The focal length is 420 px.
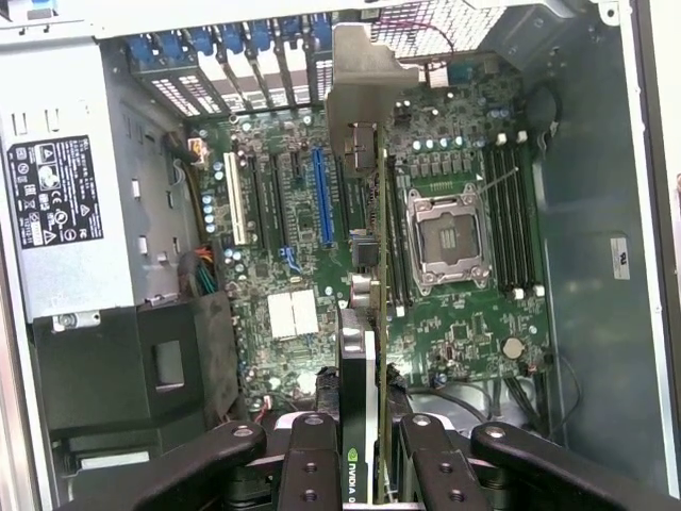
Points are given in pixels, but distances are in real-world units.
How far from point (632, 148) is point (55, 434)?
408 mm

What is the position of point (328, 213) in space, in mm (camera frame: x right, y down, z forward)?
(-11, -45, 400)

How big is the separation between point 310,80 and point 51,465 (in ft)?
1.088

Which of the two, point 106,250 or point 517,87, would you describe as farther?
point 517,87

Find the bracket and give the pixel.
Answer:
[362, 95]

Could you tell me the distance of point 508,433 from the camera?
100mm

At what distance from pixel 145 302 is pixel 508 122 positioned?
1.177 ft

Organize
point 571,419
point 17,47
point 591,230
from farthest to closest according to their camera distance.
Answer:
point 571,419 > point 591,230 > point 17,47

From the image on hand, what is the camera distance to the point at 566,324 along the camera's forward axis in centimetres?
38.4

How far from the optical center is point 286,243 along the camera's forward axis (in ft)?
1.322

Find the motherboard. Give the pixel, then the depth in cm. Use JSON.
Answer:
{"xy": [459, 341], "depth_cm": 41.1}

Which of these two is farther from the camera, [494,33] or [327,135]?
[327,135]

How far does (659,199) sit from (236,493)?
0.293m

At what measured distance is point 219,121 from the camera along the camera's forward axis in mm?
399

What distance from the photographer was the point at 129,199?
270 millimetres

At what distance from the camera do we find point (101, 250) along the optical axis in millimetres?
256

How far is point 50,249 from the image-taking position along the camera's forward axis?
0.255 meters

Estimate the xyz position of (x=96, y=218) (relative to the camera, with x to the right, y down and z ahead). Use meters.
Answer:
(-0.150, -0.026, 0.256)

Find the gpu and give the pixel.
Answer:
[366,318]

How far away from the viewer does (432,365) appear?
41.1 cm
